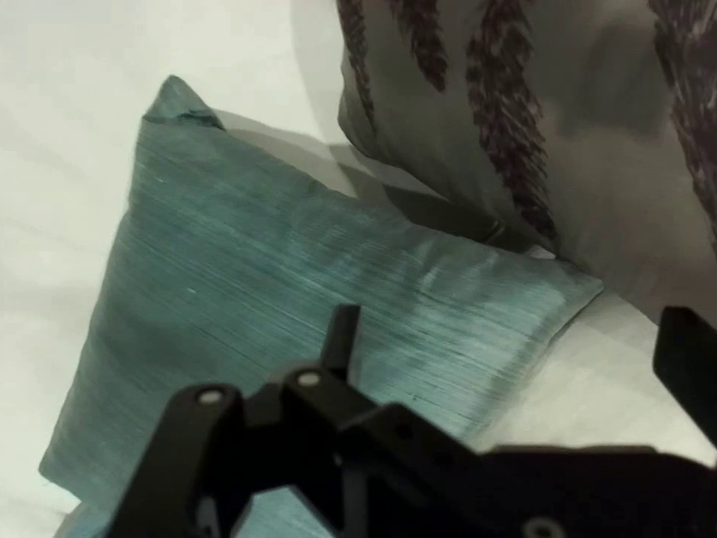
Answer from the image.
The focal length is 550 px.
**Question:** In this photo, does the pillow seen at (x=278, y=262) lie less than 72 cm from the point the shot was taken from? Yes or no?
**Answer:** yes

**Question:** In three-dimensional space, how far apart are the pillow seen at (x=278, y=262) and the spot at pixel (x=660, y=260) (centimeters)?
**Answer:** approx. 23.5 cm

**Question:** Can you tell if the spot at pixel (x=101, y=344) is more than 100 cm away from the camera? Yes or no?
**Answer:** no

